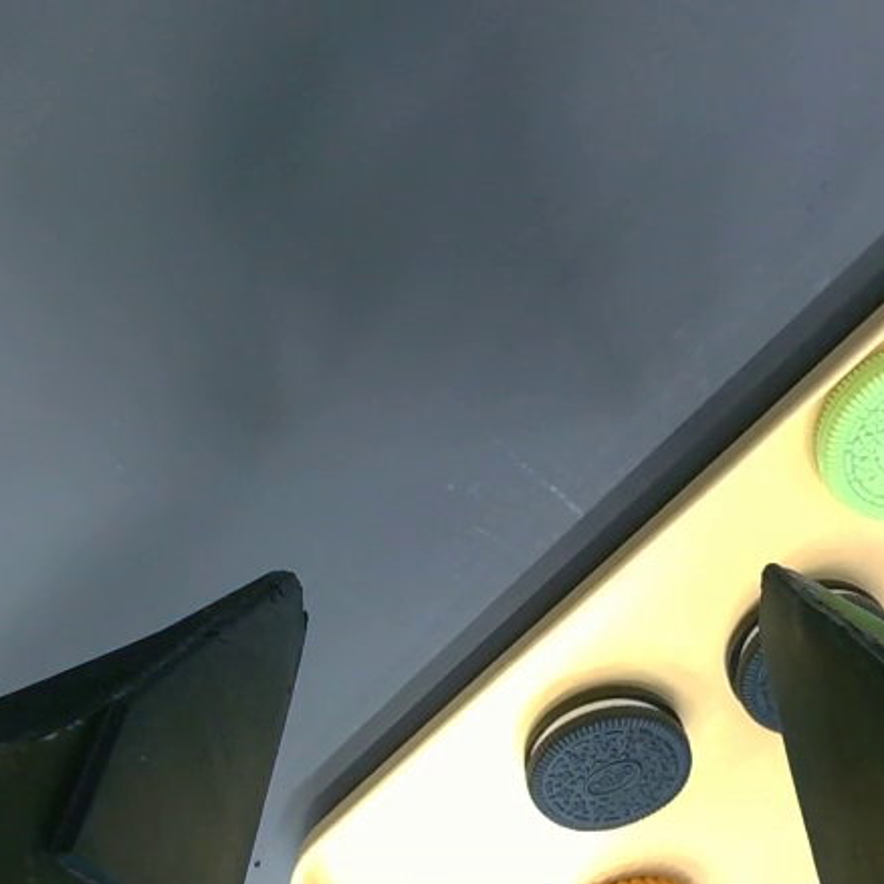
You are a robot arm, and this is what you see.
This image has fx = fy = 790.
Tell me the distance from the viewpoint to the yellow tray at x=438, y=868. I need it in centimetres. 23.9 centimetres.
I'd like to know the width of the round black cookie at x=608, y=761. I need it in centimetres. 4.4 centimetres.
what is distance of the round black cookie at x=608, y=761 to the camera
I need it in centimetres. 21.2 centimetres.
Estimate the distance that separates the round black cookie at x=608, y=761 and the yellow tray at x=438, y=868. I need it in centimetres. 7.0 centimetres.
